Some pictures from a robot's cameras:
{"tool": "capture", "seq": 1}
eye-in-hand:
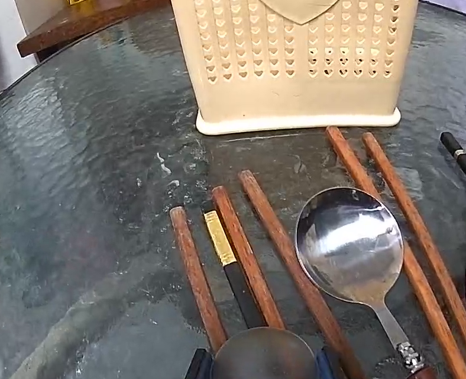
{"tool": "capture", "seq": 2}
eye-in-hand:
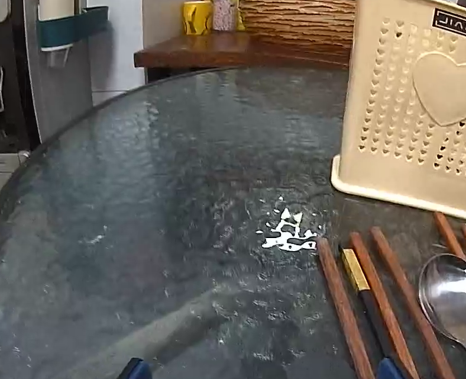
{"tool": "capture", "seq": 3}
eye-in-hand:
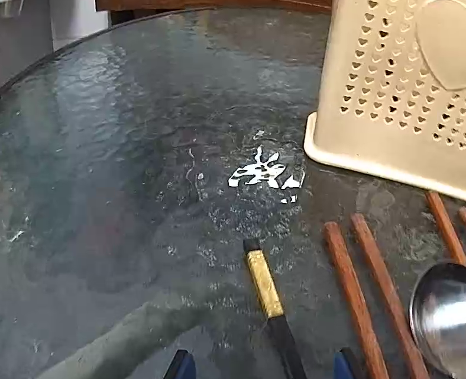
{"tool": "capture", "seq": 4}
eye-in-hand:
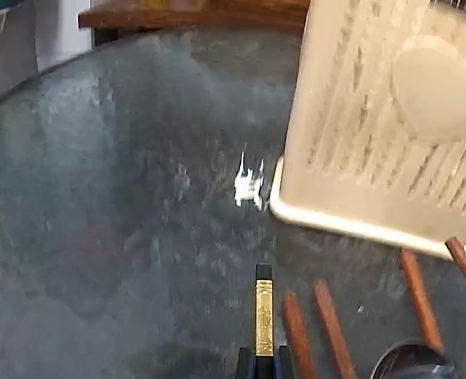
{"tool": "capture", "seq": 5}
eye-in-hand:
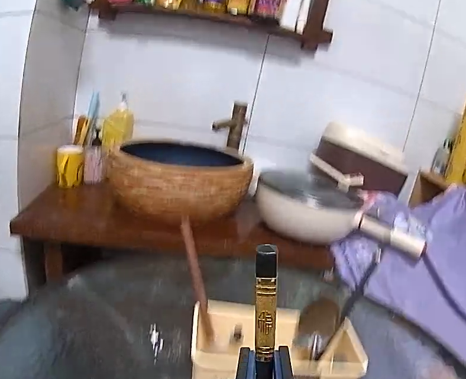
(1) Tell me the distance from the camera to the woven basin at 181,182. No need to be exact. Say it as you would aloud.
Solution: Seven hundred ninety-four millimetres
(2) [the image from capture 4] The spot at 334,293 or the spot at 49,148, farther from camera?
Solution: The spot at 49,148
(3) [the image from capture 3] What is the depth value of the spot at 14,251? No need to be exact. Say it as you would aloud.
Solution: One hundred sixty millimetres
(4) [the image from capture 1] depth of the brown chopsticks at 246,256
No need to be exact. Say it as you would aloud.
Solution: One hundred fifty-one millimetres
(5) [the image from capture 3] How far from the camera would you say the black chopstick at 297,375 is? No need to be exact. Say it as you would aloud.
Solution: One hundred twenty-one millimetres
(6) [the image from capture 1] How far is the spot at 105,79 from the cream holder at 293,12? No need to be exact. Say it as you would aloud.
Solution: Two hundred thirty-three millimetres
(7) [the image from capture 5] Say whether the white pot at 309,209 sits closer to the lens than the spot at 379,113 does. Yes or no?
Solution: Yes
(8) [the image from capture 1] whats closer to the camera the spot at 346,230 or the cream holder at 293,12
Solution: The spot at 346,230
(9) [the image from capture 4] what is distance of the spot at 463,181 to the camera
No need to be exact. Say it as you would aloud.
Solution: One hundred sixty-seven millimetres
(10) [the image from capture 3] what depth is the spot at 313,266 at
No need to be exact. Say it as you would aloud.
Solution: One hundred sixty-one millimetres
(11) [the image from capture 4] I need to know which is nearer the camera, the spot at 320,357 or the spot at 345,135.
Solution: The spot at 320,357
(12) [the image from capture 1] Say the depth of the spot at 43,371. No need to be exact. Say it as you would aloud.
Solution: One hundred thirty millimetres
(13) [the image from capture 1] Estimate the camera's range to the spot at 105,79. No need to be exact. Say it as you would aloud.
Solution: Three hundred forty-four millimetres
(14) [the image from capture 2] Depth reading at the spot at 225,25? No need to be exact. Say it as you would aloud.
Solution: One thousand twenty-four millimetres
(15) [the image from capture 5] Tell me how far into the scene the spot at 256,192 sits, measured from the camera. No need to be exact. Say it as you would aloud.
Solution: Nine hundred twenty-six millimetres
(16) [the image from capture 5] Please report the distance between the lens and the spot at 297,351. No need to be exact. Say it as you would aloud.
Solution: Three hundred ten millimetres
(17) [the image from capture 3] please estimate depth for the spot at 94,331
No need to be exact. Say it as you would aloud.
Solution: One hundred thirty-two millimetres
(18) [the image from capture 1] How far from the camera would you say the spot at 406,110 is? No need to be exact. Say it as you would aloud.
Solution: Two hundred thirty-five millimetres
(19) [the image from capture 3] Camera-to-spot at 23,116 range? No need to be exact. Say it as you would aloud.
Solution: Two hundred sixty-four millimetres
